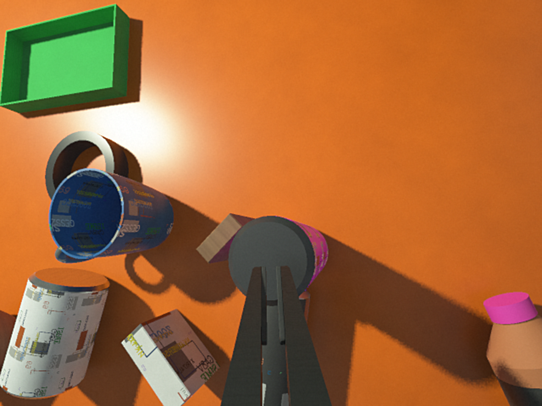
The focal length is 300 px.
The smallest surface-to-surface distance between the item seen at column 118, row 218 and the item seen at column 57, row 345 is 1.8 cm.
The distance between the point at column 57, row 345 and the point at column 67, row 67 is 34.8 cm.
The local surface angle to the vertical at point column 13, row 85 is 0 degrees.
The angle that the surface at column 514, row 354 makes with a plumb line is 37 degrees.
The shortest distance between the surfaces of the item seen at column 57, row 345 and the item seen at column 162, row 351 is 5.8 cm.
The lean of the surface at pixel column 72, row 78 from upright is 90 degrees.
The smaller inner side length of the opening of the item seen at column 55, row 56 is 10.4 cm.
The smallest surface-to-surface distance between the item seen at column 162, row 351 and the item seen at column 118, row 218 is 6.8 cm.
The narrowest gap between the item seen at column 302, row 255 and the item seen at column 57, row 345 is 18.4 cm.
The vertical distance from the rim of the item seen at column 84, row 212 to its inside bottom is 8.1 cm.
